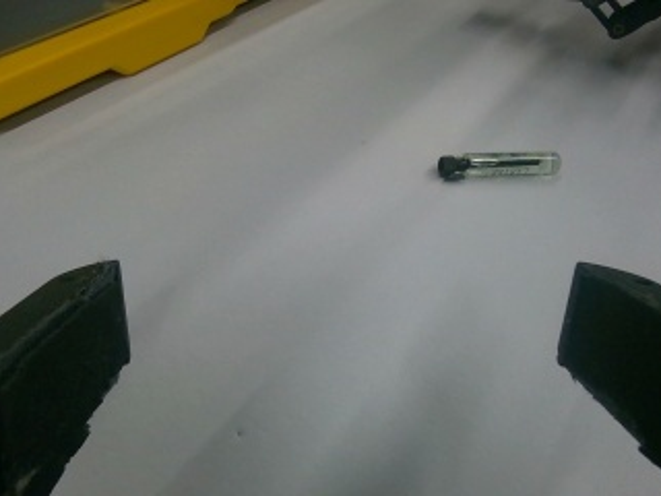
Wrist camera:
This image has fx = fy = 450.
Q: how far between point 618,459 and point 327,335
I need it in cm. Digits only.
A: 9.1
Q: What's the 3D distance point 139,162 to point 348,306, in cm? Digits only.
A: 10.9
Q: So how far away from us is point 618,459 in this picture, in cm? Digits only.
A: 13.3
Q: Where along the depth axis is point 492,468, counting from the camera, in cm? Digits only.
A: 12.8
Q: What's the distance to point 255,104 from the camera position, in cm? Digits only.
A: 21.8
